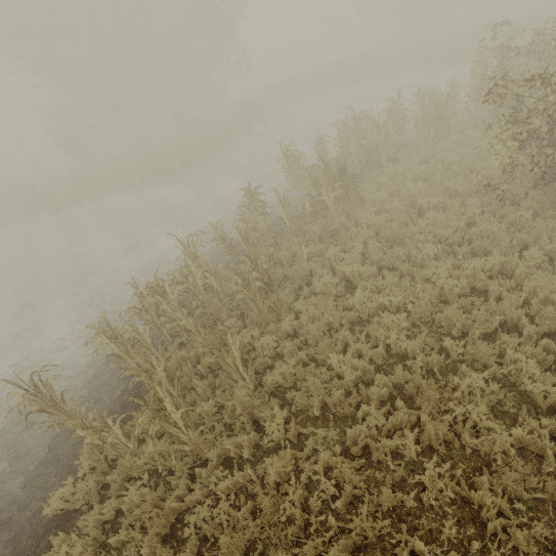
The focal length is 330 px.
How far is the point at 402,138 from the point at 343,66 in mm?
17304

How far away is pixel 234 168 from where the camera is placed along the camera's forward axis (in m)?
19.3

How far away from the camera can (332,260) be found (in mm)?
8649

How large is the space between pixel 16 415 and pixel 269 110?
25.7 m

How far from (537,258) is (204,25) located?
75.4 ft

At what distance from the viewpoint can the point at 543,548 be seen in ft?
11.4

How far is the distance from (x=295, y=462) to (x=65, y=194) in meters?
23.2

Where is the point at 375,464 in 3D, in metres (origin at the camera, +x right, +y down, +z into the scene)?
(1.47, 2.79, 4.72)

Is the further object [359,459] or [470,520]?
[359,459]

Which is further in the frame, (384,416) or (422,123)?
(422,123)

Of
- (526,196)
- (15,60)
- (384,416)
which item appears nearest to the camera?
(384,416)

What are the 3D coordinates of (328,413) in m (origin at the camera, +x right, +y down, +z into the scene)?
(0.90, 2.38, 5.64)

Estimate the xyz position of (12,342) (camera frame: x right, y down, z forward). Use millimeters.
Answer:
(-8799, 2171, 11455)

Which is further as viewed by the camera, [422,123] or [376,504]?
[422,123]

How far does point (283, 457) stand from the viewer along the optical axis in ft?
16.1

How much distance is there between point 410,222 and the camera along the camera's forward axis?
926cm

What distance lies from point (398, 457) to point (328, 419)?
1.28 meters

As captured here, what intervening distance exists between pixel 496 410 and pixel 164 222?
48.9ft

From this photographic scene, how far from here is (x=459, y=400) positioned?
4915 mm

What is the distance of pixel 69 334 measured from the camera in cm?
1069

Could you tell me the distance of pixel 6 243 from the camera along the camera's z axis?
21.7 metres

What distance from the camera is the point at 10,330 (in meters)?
12.2

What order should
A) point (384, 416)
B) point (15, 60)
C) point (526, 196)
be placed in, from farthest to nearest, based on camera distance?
point (15, 60) > point (526, 196) > point (384, 416)
